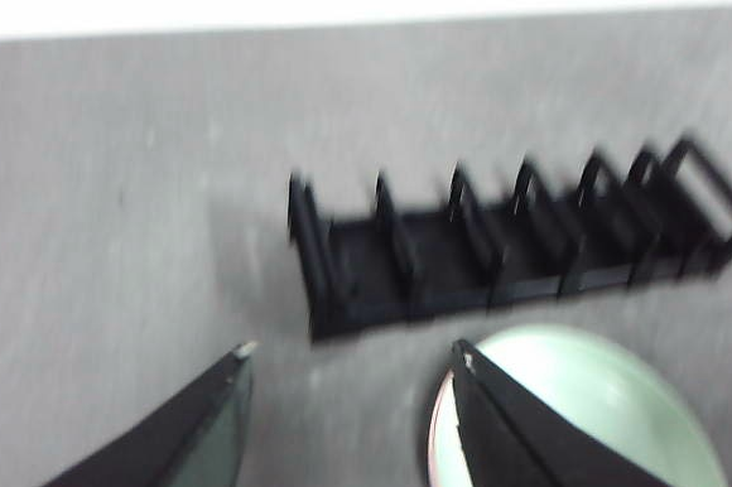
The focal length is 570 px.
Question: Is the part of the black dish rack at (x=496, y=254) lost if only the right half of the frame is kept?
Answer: no

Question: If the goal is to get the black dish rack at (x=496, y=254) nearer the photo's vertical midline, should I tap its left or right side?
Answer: right

